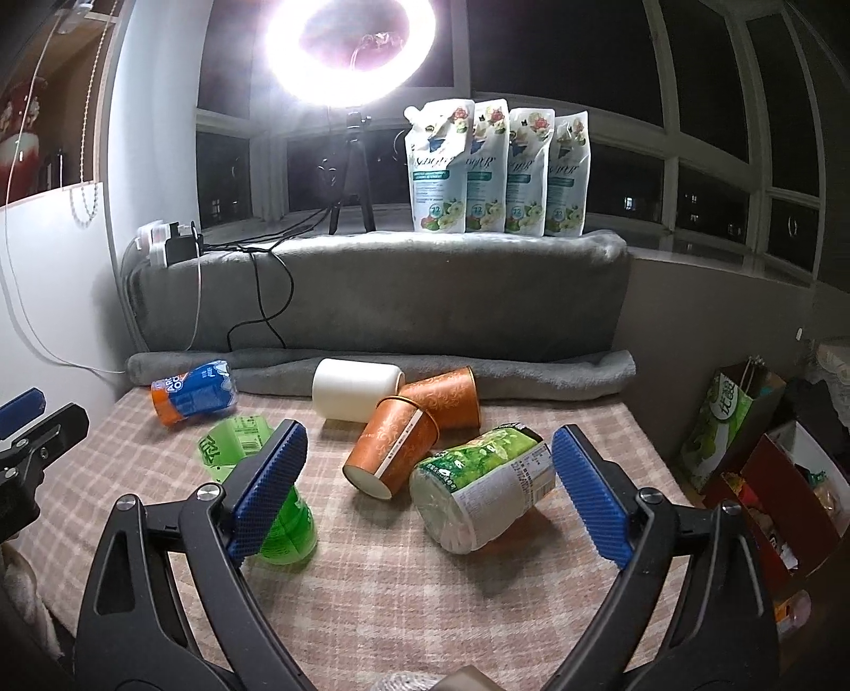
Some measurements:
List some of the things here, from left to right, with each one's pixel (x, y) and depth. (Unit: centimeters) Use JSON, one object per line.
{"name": "green plastic bottle", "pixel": [291, 537], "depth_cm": 19.4}
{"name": "white cylindrical container", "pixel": [349, 390], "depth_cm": 34.7}
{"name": "black tripod", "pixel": [357, 125], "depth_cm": 42.3}
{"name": "orange paper cup", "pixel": [400, 433], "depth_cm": 28.2}
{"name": "white detergent refill pouch", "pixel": [438, 143], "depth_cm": 44.4}
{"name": "orange paper cup", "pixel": [451, 397], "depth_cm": 33.5}
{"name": "white cylindrical container", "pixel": [466, 496], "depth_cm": 19.4}
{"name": "white detergent refill pouch", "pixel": [486, 162], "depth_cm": 45.0}
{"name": "white detergent refill pouch", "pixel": [531, 129], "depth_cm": 43.2}
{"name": "white detergent refill pouch", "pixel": [569, 168], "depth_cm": 44.8}

